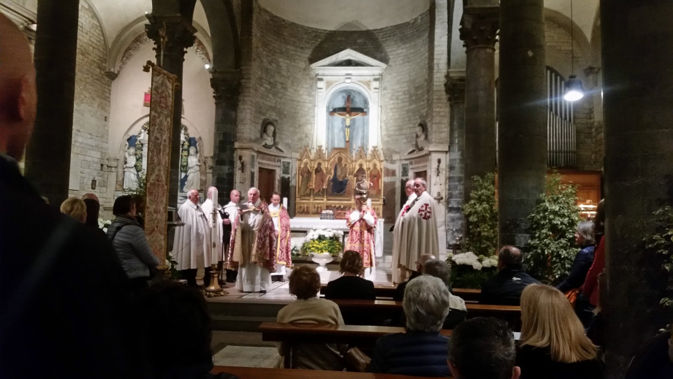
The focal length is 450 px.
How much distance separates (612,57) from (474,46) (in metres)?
6.41

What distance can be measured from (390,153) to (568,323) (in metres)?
16.1

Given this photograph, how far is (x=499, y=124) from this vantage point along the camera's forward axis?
6785mm

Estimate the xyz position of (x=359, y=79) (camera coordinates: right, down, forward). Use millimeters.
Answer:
(965, -4528, 18781)

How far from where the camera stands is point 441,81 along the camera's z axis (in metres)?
15.5

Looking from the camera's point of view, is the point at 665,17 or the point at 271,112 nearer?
the point at 665,17

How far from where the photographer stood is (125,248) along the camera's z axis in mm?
4078

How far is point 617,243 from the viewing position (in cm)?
354

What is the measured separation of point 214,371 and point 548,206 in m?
5.17

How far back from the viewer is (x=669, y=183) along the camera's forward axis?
11.1ft

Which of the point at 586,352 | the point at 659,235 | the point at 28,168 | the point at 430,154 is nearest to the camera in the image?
the point at 586,352

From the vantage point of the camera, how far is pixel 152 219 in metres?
6.22

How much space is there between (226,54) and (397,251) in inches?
409

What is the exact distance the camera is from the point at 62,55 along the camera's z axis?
6.50 m

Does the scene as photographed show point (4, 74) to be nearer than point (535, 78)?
Yes

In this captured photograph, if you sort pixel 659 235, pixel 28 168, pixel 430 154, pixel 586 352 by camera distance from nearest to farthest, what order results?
1. pixel 586 352
2. pixel 659 235
3. pixel 28 168
4. pixel 430 154

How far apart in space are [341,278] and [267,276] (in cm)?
434

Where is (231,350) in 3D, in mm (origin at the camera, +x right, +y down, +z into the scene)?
(-1307, 1995, 5637)

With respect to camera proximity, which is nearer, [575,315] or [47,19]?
[575,315]

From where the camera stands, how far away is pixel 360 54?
60.8 ft

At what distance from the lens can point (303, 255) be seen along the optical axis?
40.1 ft

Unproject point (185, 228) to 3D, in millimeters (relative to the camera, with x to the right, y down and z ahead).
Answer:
(-2776, 716, 8367)

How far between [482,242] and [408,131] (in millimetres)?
9735
